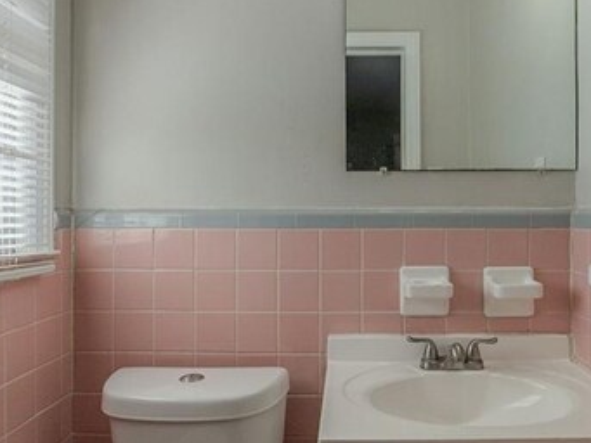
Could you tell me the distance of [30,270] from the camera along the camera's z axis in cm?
131

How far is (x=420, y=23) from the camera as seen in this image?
146cm

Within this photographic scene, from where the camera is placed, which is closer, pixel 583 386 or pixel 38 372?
pixel 583 386

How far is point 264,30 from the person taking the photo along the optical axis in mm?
1508

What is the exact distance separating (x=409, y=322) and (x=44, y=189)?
1.02 m

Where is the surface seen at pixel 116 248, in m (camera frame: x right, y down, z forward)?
(-0.49, 0.07, 1.54)

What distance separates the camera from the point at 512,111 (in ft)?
4.76

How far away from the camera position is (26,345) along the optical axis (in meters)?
1.35

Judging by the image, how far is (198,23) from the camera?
5.00 feet

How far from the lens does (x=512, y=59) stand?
1.45 m

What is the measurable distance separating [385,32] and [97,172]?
0.89 meters

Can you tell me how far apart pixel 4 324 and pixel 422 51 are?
1232 mm

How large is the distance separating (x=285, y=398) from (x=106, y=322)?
0.55 metres

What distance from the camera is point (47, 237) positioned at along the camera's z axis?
1.44m

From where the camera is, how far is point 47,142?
56.9 inches

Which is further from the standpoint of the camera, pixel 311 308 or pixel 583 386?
pixel 311 308

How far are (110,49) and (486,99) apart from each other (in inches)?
41.5

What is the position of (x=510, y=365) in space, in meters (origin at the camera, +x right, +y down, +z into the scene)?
(0.58, 0.39, 1.39)

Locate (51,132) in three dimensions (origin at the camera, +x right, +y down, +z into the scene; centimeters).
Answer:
(-62, -23, 145)

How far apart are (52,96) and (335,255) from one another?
85cm

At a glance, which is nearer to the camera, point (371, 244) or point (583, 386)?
point (583, 386)
